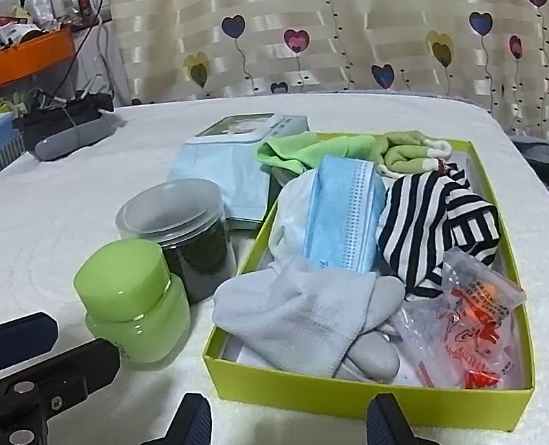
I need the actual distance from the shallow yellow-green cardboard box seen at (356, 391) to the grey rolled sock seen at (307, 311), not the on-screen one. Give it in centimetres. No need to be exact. 4
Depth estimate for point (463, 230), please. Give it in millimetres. 227
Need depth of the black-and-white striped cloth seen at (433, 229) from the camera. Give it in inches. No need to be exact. 9
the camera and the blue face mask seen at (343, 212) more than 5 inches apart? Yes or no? Yes
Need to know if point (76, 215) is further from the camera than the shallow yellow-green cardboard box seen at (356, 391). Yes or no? Yes
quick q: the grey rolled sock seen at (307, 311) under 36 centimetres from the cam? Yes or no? Yes
